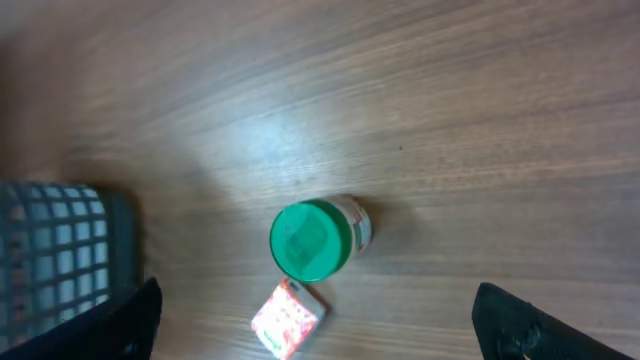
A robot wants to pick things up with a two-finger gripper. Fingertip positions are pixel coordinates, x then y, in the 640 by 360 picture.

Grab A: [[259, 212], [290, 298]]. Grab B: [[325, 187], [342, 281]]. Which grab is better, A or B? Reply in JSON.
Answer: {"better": "B", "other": "misses"}

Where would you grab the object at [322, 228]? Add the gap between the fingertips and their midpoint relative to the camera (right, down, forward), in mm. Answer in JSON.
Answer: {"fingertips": [[301, 192], [338, 282]], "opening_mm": 87, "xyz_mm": [3, 51, 290]}

